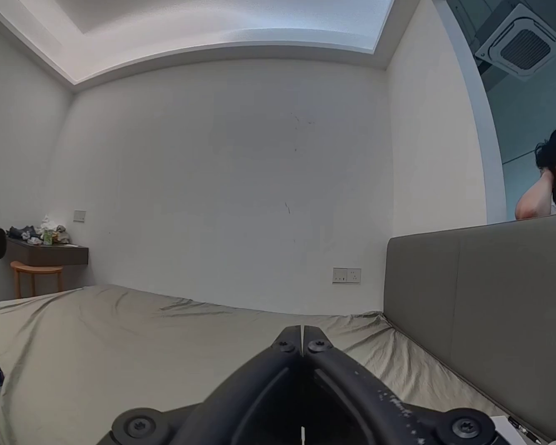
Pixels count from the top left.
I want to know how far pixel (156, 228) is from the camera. 1.52 metres
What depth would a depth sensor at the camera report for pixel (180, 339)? 0.84 metres
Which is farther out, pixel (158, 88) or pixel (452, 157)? pixel (158, 88)
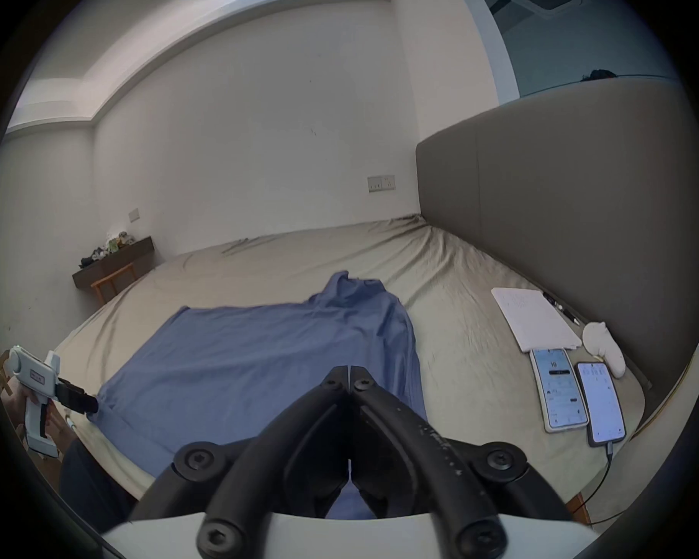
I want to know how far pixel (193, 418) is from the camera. 0.25 metres
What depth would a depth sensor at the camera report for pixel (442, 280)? 0.56 metres
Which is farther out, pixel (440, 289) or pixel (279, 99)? pixel (279, 99)
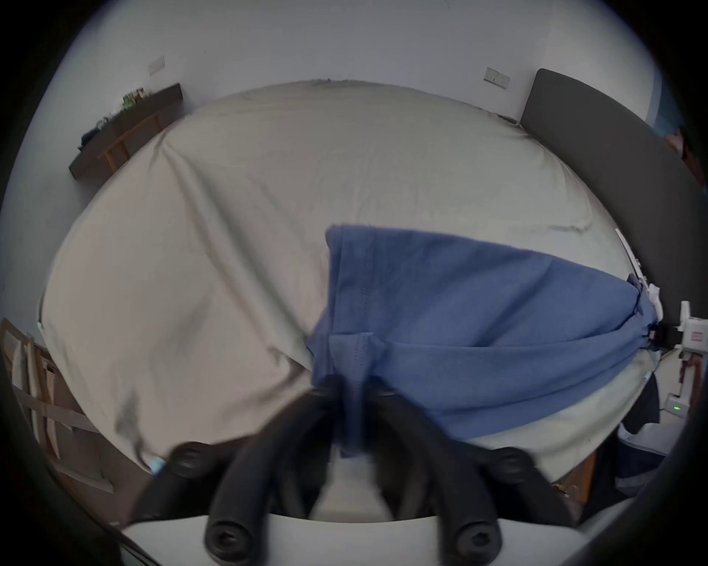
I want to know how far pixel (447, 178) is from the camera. 0.26 metres
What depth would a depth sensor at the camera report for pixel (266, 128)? 0.35 metres
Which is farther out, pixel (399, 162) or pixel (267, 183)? pixel (399, 162)
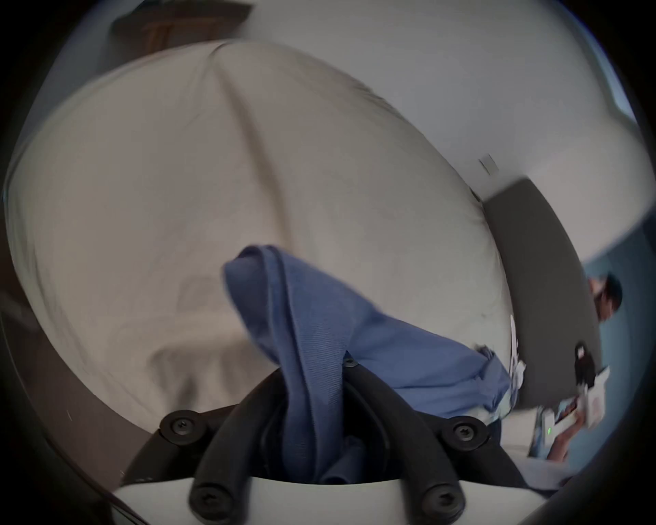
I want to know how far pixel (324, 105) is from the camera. 0.46 metres
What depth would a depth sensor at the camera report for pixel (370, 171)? 0.41 metres
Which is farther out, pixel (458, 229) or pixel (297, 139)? pixel (458, 229)
